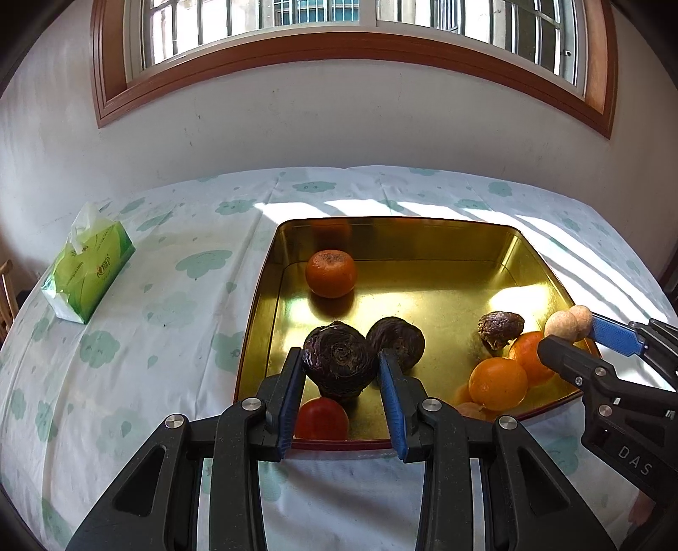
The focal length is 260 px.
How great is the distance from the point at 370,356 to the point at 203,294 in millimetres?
182

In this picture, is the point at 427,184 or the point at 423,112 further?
the point at 423,112

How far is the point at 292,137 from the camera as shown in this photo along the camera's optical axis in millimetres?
506

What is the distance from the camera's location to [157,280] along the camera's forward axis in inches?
9.34

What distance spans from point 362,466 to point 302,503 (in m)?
0.042

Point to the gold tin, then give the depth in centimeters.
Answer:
[424, 225], 22.3 centimeters

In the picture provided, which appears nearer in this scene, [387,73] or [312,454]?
[312,454]

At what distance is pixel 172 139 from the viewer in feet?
1.579

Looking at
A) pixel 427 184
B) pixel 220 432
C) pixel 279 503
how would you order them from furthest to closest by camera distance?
pixel 427 184 > pixel 279 503 > pixel 220 432

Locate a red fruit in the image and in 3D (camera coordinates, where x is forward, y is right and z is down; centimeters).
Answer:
(322,417), at (12.5, -0.9, 6.9)

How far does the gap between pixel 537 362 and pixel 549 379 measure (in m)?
0.020

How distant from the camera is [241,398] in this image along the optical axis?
112 millimetres

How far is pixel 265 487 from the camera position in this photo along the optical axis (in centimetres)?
11.3

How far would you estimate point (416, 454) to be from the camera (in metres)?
0.063

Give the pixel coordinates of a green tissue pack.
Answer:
(87, 271)

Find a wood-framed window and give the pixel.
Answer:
(339,38)

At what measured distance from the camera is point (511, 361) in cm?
13.6

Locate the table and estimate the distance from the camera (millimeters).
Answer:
(127, 339), 181 millimeters

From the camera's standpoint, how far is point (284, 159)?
1.778 feet

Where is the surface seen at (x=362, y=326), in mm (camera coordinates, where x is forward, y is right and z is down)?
(197, 16, 31)

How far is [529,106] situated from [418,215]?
513 millimetres

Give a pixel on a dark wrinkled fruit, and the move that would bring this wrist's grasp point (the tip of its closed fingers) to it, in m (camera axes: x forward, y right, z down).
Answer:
(339, 360), offset (-0.024, 0.000, -0.003)

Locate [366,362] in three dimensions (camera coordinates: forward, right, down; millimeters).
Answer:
(109, 11, 33)
